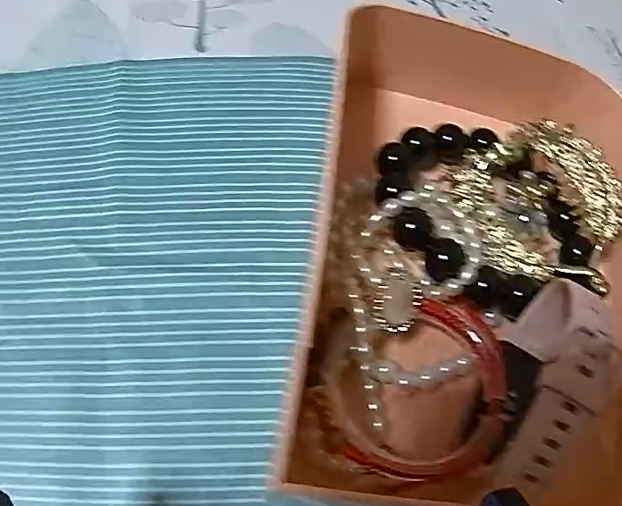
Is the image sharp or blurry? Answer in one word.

Blurry

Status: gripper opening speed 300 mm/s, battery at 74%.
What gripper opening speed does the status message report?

300 mm/s

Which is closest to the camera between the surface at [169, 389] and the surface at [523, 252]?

The surface at [169, 389] is nearer.

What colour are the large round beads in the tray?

Shiny black

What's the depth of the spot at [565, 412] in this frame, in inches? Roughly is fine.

It's roughly 5 in from the lens.

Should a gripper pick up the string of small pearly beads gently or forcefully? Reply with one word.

Gently

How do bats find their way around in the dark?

Many bats make high-pitched calls and listen for the echoes.

